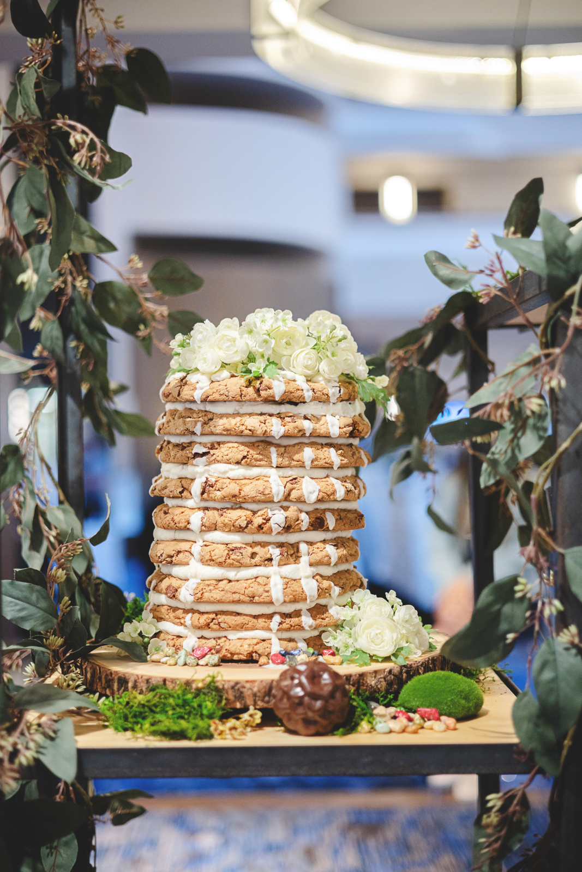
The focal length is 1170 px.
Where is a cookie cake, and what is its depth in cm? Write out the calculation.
Position in the image: (257, 486)
Edges: (234, 659), (281, 312)
Apparent span = √((281 − 234)² + (659 − 312)²) = 350 px
True span ≈ 38.9 cm
Depth = focal length × true span / apparent span = 1170 × 38.9 / 350 = 130.0 cm
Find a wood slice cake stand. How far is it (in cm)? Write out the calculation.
Position in the image: (244, 676)
Edges: (84, 676), (448, 668)
Apparent span = √((448 − 84)² + (676 − 668)²) = 364 px
True span ≈ 37.9 cm
Depth = focal length × true span / apparent span = 1170 × 37.9 / 364 = 121.8 cm
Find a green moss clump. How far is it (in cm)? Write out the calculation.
Position in the image: (167, 710)
Edges: (104, 714), (224, 707)
Apparent span = √((224 − 104)² + (714 − 707)²) = 120 px
True span ≈ 11.9 cm
Depth = focal length × true span / apparent span = 1170 × 11.9 / 120 = 116.0 cm
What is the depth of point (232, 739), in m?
1.131
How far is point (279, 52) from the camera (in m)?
1.729
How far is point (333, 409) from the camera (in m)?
1.324
